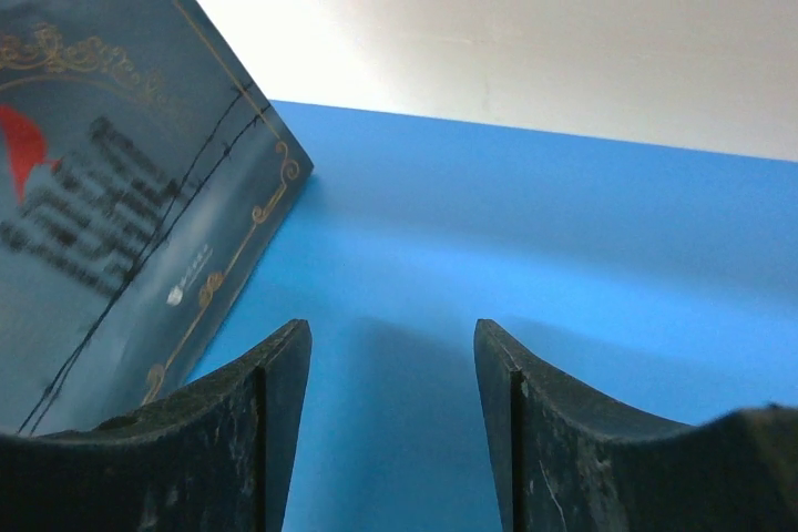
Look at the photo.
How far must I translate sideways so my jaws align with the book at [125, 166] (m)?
left 0.077 m
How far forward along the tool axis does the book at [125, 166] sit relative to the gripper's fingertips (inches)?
around 1.3 in
